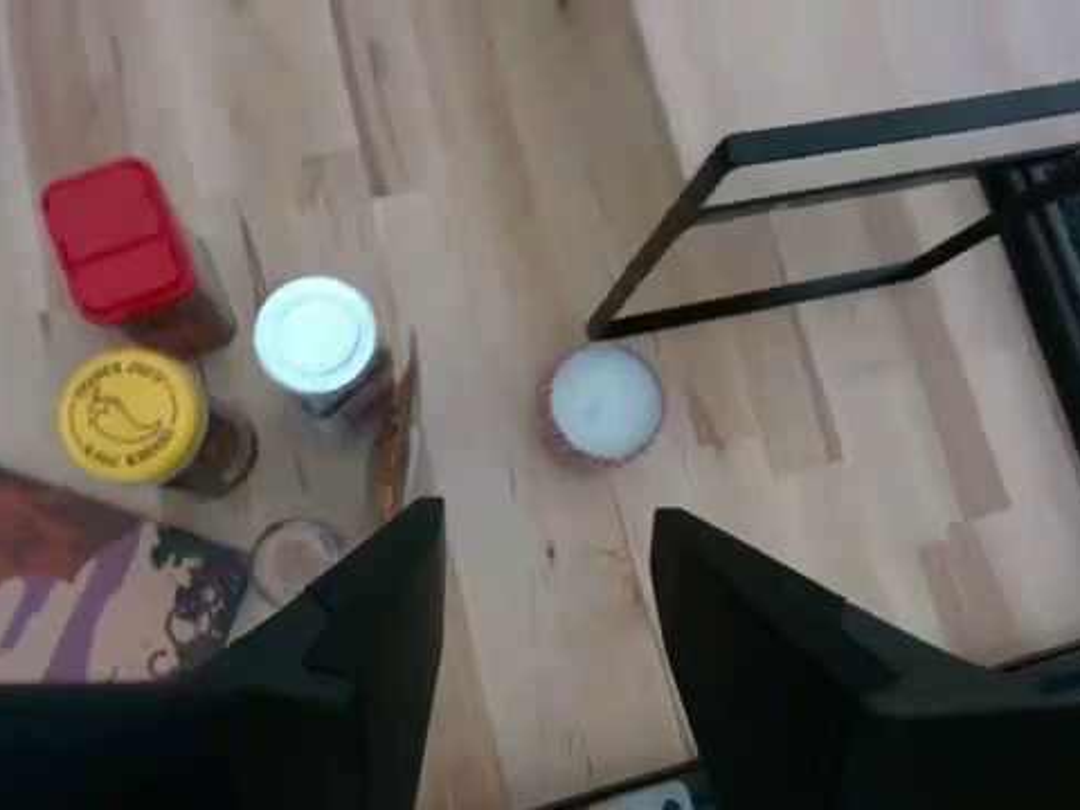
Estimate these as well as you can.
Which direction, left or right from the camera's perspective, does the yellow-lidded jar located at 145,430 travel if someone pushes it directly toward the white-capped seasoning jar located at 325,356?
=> right
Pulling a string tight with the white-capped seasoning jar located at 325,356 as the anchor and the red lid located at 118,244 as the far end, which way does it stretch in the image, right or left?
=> left
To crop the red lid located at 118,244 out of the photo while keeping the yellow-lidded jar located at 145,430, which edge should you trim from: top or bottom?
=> top
